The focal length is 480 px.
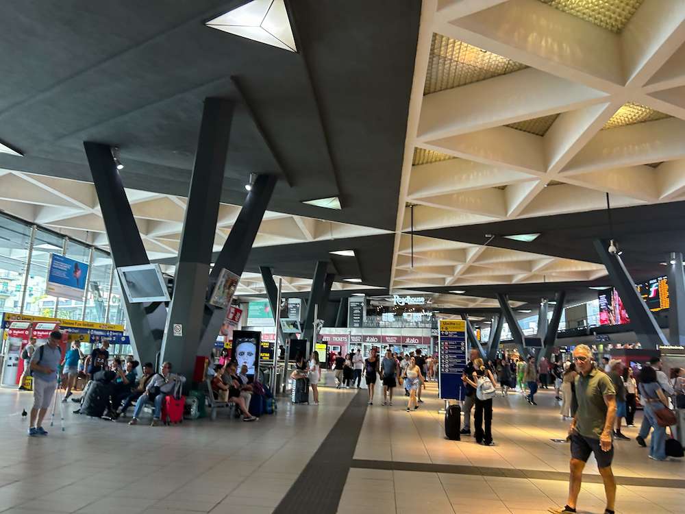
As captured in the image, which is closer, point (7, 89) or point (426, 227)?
point (7, 89)

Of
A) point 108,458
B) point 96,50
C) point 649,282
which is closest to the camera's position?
point 108,458

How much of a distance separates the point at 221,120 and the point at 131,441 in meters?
5.71

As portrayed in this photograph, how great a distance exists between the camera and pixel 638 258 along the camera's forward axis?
2005 cm

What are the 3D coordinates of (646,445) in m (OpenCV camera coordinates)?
(5.71, 3.54, 8.98)

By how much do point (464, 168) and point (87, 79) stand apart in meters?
9.15

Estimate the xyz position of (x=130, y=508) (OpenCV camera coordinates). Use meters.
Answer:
(-1.82, 2.16, 4.12)

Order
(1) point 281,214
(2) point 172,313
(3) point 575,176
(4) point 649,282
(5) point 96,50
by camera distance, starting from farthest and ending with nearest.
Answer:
(4) point 649,282 → (1) point 281,214 → (3) point 575,176 → (2) point 172,313 → (5) point 96,50

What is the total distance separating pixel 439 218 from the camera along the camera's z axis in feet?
56.2

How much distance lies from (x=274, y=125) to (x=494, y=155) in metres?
4.98

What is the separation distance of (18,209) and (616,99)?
69.4ft

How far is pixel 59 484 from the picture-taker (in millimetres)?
4738

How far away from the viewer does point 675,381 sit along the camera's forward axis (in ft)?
30.6

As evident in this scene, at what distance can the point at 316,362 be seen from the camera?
15.6 m

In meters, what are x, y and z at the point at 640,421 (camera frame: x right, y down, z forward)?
(8.15, 4.51, 13.12)

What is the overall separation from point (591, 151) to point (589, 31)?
406 centimetres

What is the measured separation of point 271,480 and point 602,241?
16.2 m

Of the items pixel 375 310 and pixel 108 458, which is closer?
pixel 108 458

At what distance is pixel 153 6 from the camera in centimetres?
630

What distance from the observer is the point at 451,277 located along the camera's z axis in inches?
1113

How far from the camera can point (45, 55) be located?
7.48 metres

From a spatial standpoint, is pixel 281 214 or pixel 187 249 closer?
pixel 187 249

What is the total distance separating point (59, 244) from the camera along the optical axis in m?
23.2
